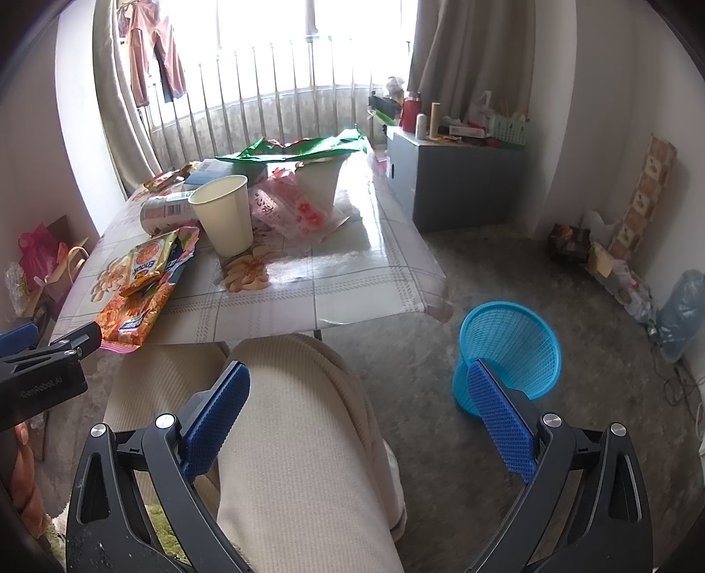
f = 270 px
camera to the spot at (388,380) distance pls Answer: 69.0 cm
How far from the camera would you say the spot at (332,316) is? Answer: 23.8 cm
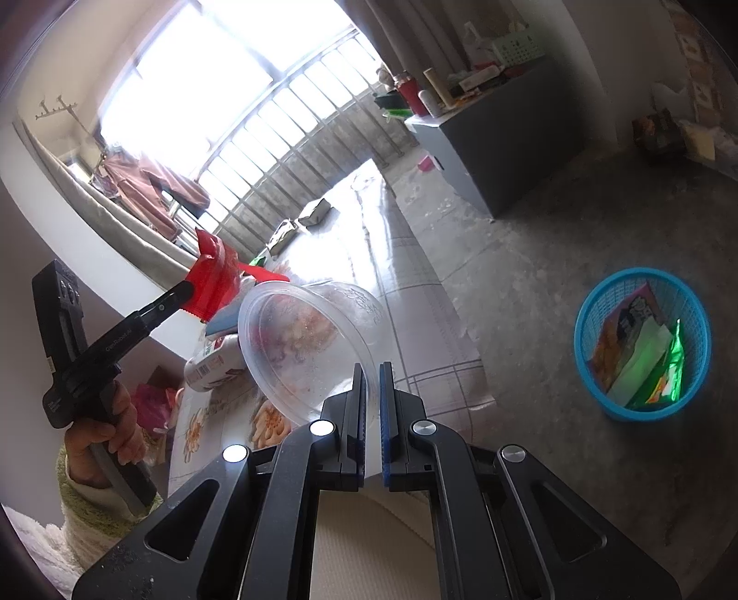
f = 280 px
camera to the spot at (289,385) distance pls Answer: 14.2 cm
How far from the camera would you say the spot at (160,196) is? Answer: 147.2 cm
